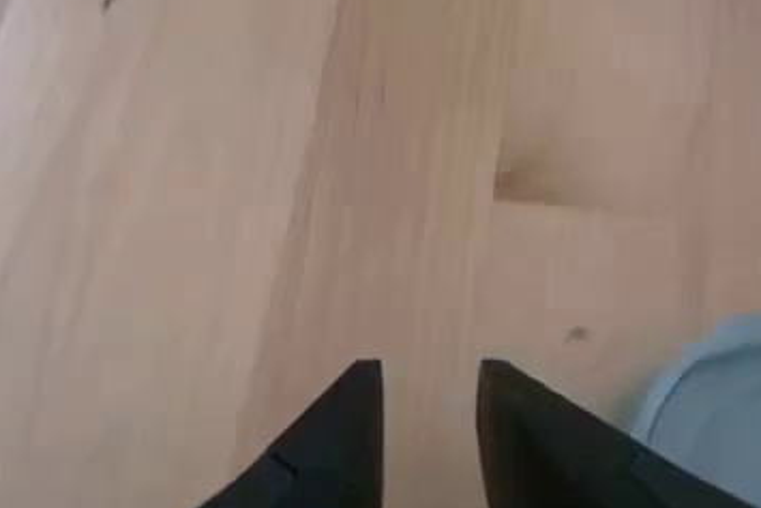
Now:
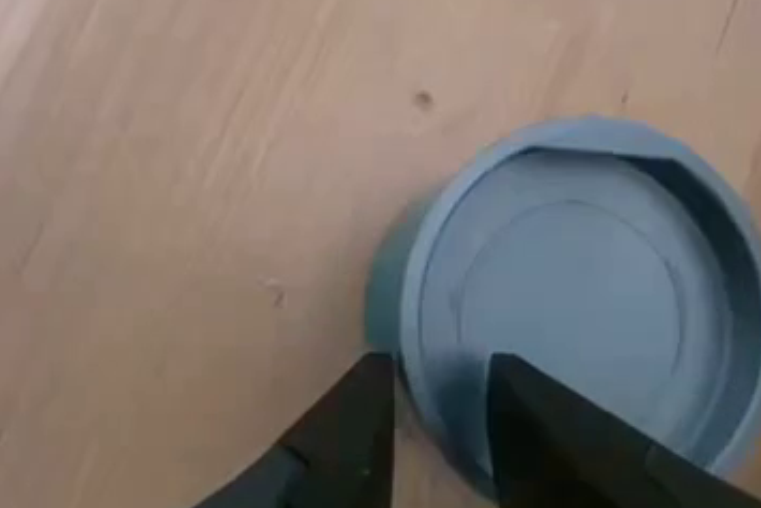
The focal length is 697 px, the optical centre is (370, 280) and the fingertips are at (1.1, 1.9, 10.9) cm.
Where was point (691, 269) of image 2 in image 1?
out of view
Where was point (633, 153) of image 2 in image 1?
out of view
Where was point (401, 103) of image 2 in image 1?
[561, 343]
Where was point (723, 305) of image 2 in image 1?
out of view
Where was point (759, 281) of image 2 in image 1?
out of view
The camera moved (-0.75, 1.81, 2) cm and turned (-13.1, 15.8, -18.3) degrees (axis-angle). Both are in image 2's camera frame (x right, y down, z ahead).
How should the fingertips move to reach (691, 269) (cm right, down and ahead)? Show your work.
In image 1: out of view, so can't triangulate
Depth by eye ~ 12.1 cm
Right of the camera = (x - centre x) * depth / focal length = (691 - 370) * 12.1 / 697 = 5.6 cm
Down from the camera = (y - centre y) * depth / focal length = (269 - 280) * 12.1 / 697 = -0.2 cm
From the fingertips = (right, down, depth) - fingertips = (5.6, -0.2, 12.1) - (1.1, 1.9, 10.9) = (4.5, -2.1, 1.2) cm
Would closing now pinch that exact spot? no
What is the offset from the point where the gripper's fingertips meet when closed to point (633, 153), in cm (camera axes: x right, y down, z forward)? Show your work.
In image 1: out of view, so can't triangulate
Depth by eye ~ 11.3 cm
Right of the camera = (x - centre x) * depth / focal length = (633 - 370) * 11.3 / 697 = 4.3 cm
Down from the camera = (y - centre y) * depth / focal length = (153 - 280) * 11.3 / 697 = -2.1 cm
From the fingertips = (right, down, depth) - fingertips = (4.3, -2.1, 11.3) - (1.1, 1.9, 10.9) = (3.2, -4.0, 0.4) cm
Would closing now pinch that exact spot? no
